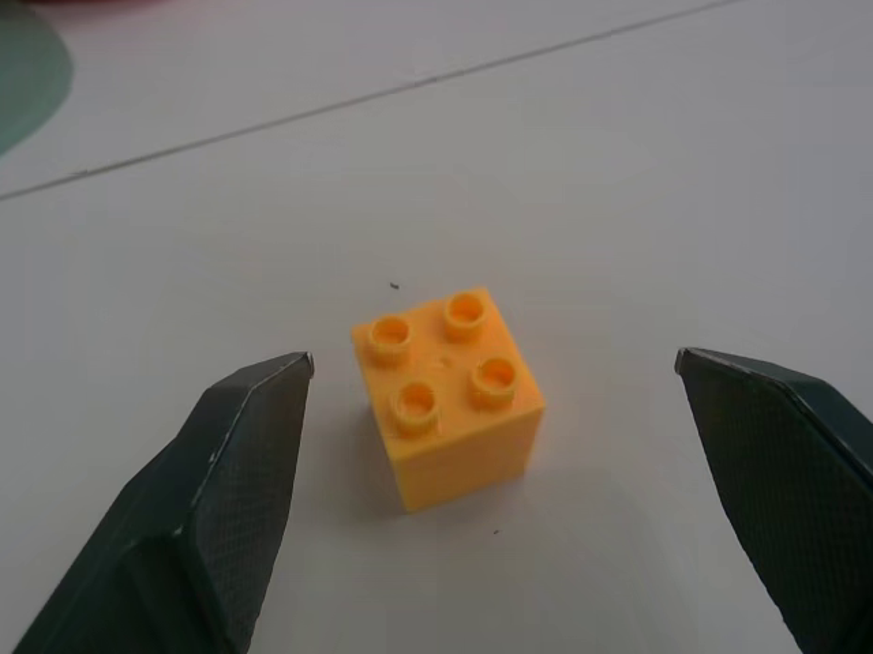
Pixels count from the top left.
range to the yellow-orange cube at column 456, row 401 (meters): 0.10
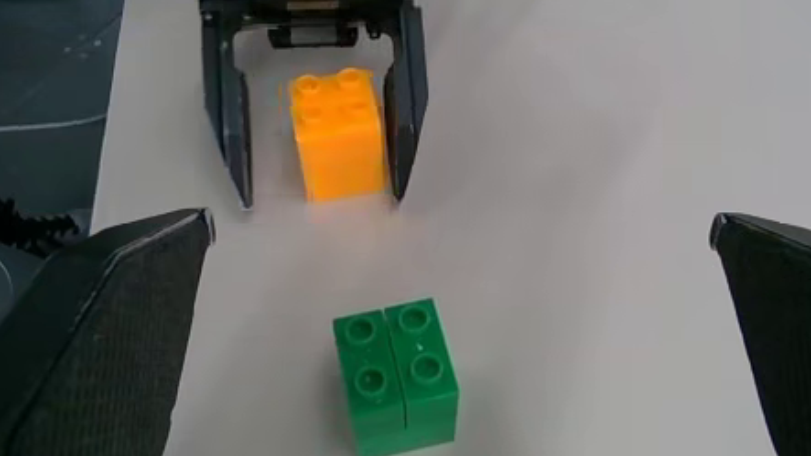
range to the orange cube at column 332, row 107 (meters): 0.26
